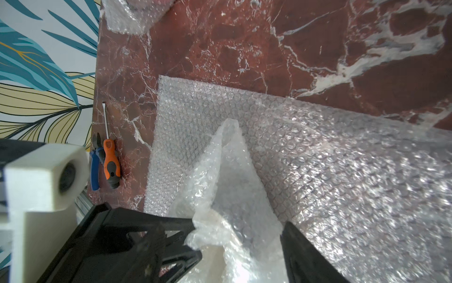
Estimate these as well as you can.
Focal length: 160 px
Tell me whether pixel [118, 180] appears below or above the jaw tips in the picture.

Above

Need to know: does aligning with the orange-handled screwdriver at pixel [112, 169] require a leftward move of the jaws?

Yes

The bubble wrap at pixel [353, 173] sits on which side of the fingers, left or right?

right

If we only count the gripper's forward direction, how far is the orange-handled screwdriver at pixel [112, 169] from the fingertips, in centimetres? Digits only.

23.7

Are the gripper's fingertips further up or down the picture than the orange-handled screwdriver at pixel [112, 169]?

Down

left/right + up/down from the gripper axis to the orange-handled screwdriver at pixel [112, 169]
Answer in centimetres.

left 25.8, down 13.5

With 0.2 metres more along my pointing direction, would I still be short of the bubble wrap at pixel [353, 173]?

No

